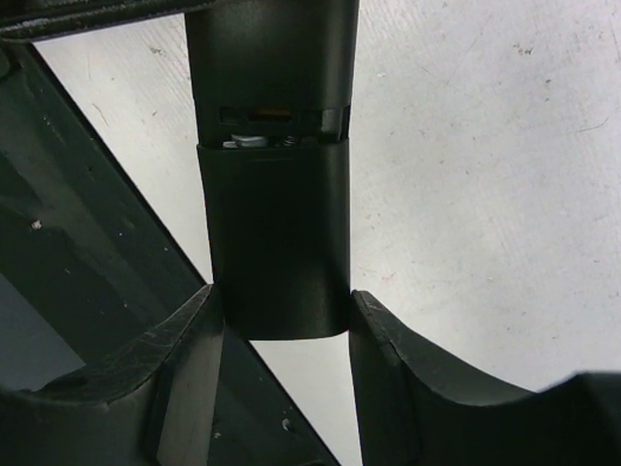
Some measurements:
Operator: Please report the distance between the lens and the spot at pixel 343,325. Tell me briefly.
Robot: Close to 149 millimetres.
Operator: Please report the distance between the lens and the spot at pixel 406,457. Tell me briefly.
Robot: Close to 76 millimetres.
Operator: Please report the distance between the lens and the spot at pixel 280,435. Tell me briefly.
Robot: Close to 433 millimetres.
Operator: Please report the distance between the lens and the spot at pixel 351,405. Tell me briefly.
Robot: Close to 416 millimetres.
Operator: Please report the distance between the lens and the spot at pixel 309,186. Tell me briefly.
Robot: Close to 125 millimetres.
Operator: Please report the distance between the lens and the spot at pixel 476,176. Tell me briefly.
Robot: Close to 323 millimetres.
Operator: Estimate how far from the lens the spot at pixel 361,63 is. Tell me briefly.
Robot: Roughly 290 millimetres from the viewpoint.
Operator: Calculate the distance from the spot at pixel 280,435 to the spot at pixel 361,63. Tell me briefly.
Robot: Roughly 334 millimetres in a straight line.
